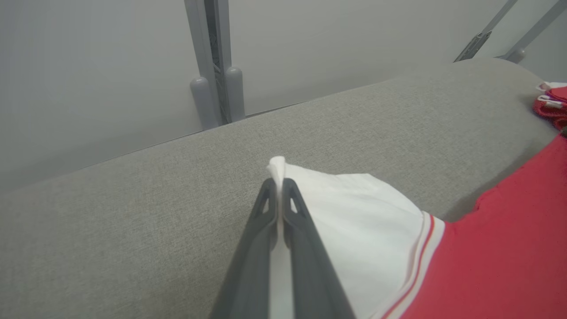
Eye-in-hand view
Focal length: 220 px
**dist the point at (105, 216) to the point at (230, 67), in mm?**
380 mm

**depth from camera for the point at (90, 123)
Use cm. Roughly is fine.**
41 cm

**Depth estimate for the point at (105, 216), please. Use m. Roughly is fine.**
0.18 m

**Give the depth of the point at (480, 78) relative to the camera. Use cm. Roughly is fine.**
38 cm

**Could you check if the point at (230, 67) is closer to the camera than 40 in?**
yes

